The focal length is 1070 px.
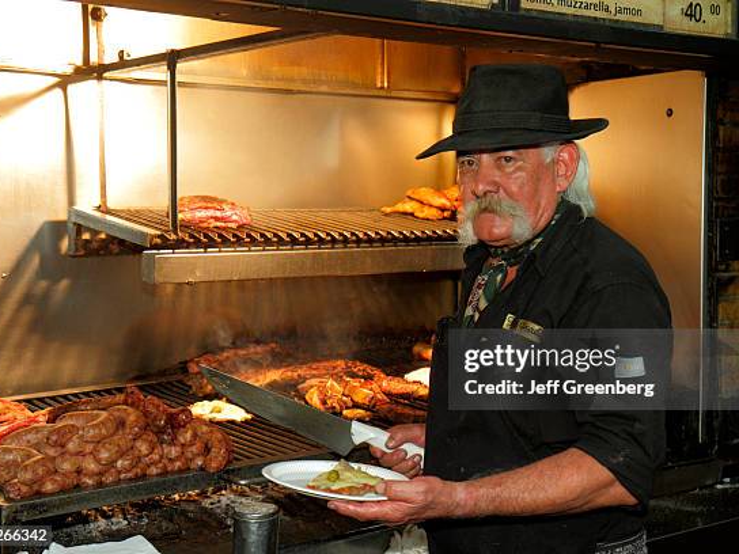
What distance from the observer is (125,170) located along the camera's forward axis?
5.15m

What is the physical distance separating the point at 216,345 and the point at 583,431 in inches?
119

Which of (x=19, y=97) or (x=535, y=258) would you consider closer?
(x=535, y=258)

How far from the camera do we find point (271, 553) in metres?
3.12

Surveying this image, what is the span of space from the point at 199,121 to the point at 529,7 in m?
1.98

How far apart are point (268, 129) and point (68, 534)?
8.80 ft

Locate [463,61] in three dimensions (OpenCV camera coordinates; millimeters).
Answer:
(554, -1264, 6299)

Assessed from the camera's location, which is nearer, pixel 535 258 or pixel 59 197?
pixel 535 258

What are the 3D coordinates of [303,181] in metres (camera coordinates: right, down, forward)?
(-0.36, -0.52, 5.80)

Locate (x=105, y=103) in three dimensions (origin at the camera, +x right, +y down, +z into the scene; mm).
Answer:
(-1243, -815, 5056)

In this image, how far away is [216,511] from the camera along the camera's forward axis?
12.6ft

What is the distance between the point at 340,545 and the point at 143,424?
2.70ft

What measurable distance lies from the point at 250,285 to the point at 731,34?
263 centimetres

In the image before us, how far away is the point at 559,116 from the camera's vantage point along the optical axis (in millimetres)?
3025

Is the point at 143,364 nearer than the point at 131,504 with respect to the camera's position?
No

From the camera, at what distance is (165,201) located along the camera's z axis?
17.3ft

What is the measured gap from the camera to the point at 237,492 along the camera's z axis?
4057mm

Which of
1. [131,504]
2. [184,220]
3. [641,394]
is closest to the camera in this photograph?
[641,394]

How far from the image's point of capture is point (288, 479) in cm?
336

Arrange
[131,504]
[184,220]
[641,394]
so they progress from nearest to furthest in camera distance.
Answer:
[641,394], [131,504], [184,220]

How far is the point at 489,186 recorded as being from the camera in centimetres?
311

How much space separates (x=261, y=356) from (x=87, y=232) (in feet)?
3.49

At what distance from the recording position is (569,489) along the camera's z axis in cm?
271
